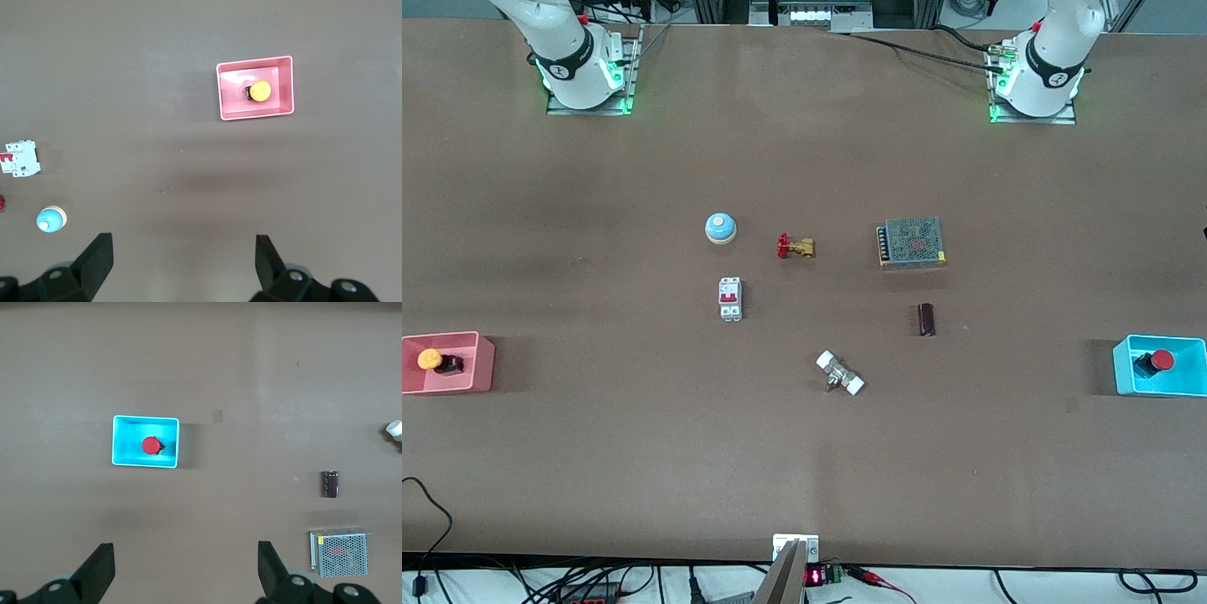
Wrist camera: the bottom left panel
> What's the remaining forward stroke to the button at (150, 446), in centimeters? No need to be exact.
about 35 cm
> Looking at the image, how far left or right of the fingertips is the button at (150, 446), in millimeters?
101 mm to the left
